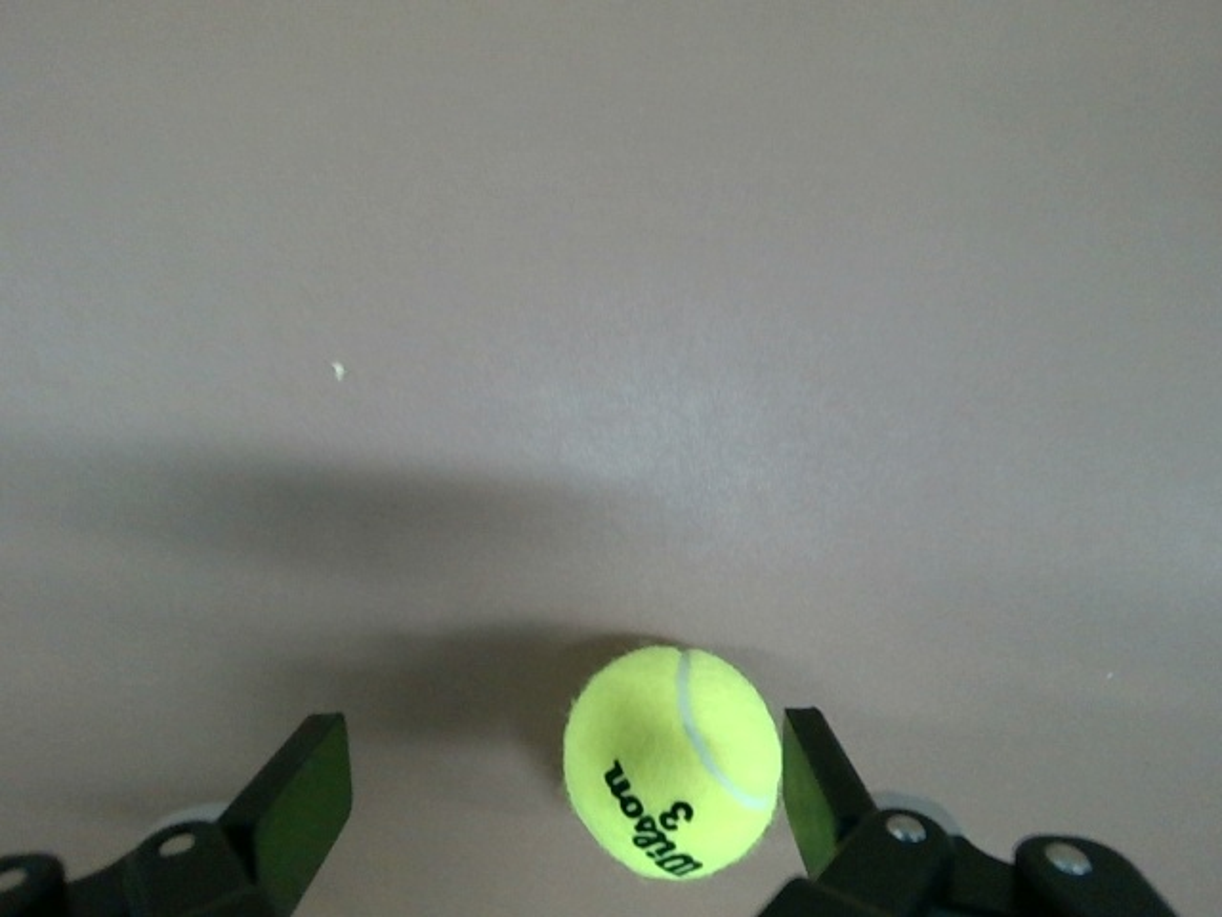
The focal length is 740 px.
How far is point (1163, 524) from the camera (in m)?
0.28
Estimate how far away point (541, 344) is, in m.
0.26
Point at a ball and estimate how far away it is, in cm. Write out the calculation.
Pixel: (673, 746)
Endpoints: (672, 648), (672, 879)
Apparent size = 879 − 648 = 231 px
Physical size ≈ 6.4 cm
Distance from the camera = focal length × physical size ÷ apparent size = 740 × 6.4 ÷ 231 = 20.5 cm
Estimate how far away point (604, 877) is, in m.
0.26
